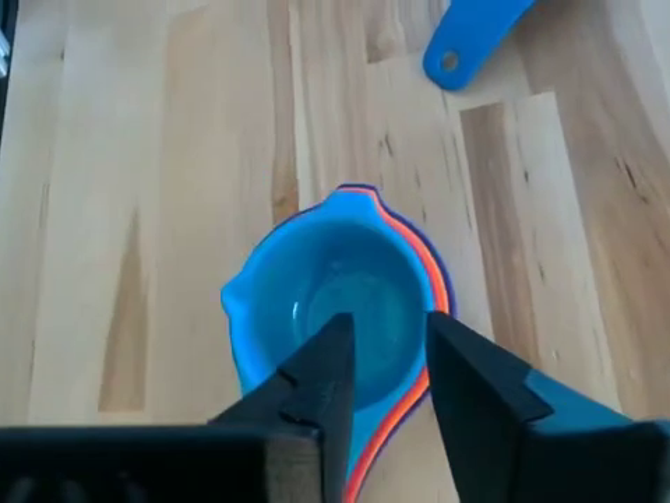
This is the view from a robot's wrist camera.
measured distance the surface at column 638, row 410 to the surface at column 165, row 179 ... 265 mm.
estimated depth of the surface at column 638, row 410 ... 171 mm.
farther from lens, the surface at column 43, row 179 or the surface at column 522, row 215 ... The surface at column 43, row 179.
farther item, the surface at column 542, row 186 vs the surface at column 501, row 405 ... The surface at column 542, row 186.
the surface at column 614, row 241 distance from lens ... 187 mm.
